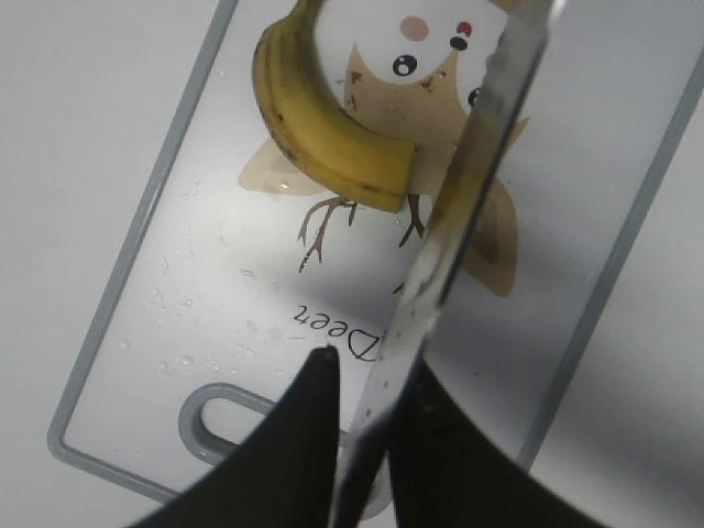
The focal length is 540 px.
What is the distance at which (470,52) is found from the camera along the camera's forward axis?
0.254 m

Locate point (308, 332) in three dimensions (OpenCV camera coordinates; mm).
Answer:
(-23, 42, 265)

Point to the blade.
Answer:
[466,186]

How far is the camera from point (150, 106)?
0.260 metres

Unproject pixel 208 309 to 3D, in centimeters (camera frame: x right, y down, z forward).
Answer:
(-7.2, 3.1, 26.5)

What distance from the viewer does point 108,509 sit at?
10.92 inches

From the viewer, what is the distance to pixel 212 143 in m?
0.258

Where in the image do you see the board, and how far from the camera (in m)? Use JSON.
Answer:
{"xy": [166, 297], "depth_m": 0.264}

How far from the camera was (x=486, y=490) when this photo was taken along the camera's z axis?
2.69 inches

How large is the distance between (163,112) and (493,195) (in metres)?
0.163

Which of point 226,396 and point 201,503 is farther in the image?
point 226,396

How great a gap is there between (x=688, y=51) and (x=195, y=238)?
0.250 m

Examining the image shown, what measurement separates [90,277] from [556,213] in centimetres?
22.8

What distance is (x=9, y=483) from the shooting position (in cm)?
27.7

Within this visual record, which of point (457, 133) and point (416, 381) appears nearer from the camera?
point (416, 381)

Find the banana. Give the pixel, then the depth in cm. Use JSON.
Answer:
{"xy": [320, 128], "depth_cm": 22.8}

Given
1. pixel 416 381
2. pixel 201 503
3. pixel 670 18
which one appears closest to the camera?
pixel 201 503

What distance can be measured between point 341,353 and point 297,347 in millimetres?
22

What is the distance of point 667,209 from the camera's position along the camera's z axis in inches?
10.36

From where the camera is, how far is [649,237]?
0.265 m
